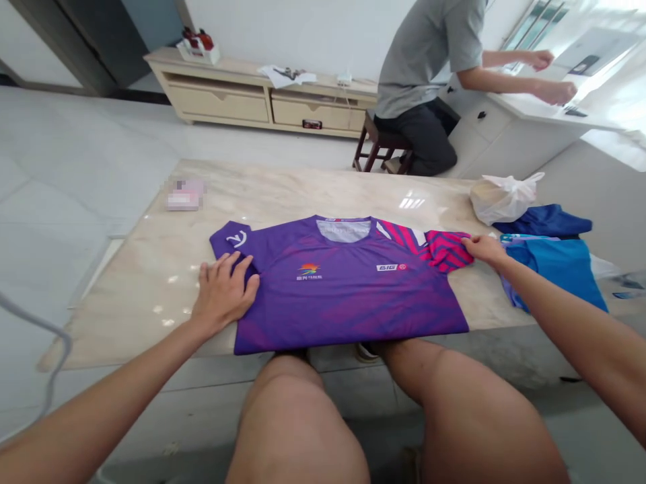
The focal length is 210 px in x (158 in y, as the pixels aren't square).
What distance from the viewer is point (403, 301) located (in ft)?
1.455

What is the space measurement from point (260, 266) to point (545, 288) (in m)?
0.527

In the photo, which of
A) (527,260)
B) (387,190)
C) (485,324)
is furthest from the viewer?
(387,190)

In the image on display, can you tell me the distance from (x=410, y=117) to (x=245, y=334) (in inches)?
49.45

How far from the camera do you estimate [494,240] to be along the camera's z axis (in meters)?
0.456

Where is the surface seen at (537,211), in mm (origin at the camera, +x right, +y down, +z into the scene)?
(722, -135, 618)

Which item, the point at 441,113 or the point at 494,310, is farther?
the point at 441,113

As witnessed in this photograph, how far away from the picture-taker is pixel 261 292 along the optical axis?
0.447 metres

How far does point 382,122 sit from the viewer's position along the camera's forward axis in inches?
39.97

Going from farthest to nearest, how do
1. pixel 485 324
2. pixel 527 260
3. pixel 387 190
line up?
pixel 387 190, pixel 527 260, pixel 485 324

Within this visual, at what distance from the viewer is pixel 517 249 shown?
48.5 cm

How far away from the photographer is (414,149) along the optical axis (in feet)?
3.371

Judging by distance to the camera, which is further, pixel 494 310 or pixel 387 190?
pixel 387 190

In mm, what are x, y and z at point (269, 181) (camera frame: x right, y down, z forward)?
(-163, -255, 689)

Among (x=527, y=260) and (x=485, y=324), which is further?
(x=527, y=260)

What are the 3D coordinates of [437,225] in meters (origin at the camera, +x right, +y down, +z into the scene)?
(0.357, -0.069, 0.611)

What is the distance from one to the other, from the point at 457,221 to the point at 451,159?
2.009ft

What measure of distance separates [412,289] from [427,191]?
501mm

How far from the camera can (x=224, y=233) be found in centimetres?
53.6

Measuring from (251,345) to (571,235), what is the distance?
978 mm

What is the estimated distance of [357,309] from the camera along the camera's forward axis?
0.427m

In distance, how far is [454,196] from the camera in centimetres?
71.6

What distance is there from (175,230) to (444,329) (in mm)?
676
